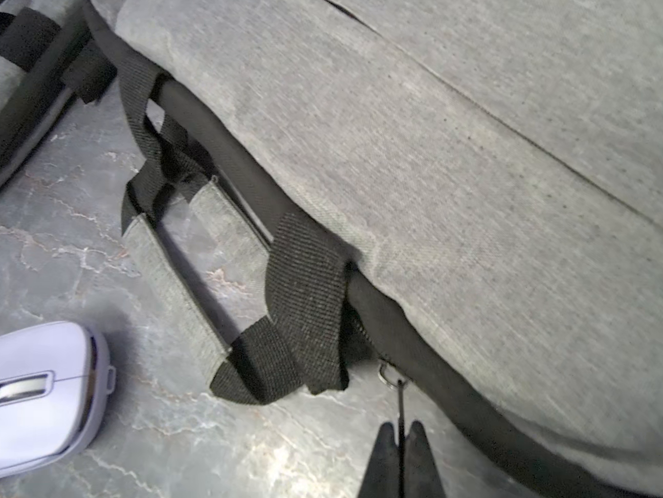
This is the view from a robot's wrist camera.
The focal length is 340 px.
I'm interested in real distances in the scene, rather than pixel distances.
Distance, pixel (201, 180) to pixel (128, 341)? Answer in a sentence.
In the real scene, pixel (201, 180) and pixel (128, 341) are separated by 8.4 cm, point to point.
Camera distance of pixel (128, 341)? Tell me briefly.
The photo places pixel (128, 341) at a depth of 19.4 cm.
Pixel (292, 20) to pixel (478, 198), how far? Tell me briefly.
From pixel (292, 20) to pixel (478, 198) it is 10.1 cm.
